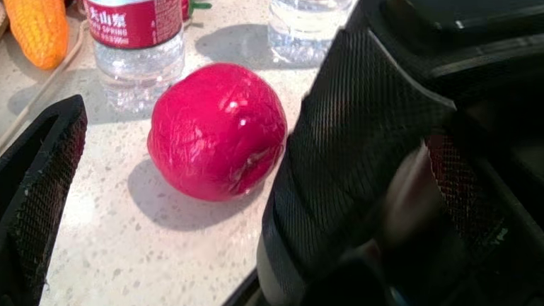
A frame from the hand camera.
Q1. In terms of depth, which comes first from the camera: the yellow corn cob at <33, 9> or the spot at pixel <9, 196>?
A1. the spot at pixel <9, 196>

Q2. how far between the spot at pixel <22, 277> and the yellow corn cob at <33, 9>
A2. 12.8 inches

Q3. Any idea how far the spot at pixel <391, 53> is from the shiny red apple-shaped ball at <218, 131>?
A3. 6.0 inches

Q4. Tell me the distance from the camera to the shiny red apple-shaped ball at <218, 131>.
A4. 9.3 inches

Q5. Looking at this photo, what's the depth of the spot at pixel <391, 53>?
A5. 3.7 inches

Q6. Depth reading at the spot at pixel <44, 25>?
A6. 13.2 inches

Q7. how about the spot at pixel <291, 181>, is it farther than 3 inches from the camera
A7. yes

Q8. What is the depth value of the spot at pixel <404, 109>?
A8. 3.7 inches

